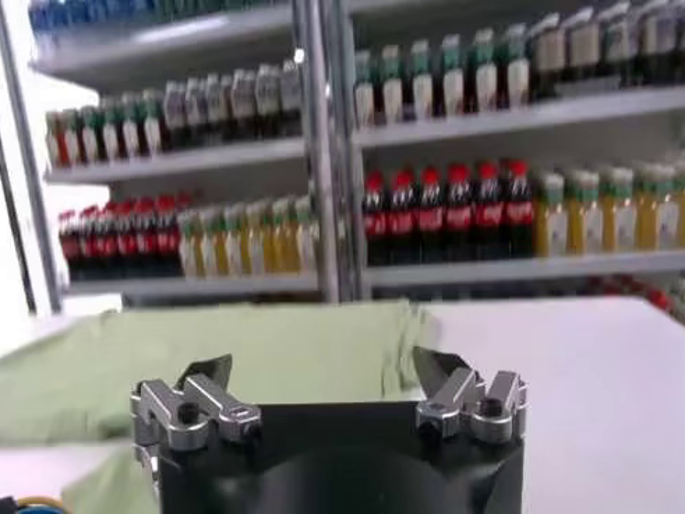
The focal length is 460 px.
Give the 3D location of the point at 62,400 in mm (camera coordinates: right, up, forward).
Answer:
(-228, -116, 359)

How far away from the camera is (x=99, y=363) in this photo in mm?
413

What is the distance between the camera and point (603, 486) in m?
0.264

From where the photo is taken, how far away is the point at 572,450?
0.291 metres

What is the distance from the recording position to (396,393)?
0.349 m

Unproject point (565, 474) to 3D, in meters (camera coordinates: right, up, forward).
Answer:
(0.129, -0.126, 0.274)

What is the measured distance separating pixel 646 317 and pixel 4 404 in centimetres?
55.8

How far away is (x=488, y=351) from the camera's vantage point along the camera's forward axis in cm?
39.9

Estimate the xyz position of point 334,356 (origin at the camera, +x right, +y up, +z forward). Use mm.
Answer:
(-8, -87, 402)

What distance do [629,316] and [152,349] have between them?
444 mm

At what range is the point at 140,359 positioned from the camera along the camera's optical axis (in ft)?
1.357

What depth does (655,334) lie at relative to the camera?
0.404 meters

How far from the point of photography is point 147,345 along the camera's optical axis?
0.439m

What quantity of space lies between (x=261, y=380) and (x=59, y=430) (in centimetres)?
15.2

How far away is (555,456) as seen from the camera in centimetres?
28.7

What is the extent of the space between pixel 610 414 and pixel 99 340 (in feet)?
1.474

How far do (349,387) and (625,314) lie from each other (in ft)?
0.893
